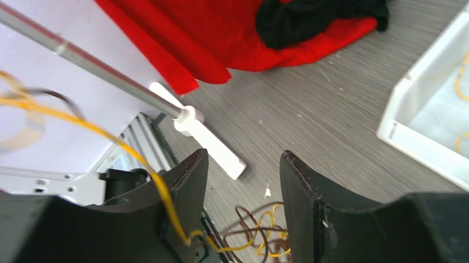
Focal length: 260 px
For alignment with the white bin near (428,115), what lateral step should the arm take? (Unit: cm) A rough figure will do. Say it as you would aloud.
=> Right twenty-two centimetres.
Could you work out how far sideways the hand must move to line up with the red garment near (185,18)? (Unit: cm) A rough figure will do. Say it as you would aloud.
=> Left eight centimetres.
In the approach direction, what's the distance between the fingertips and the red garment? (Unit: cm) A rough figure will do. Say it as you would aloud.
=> Twenty-four centimetres.
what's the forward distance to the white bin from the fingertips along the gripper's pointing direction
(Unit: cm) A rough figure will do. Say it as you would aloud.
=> Twelve centimetres.
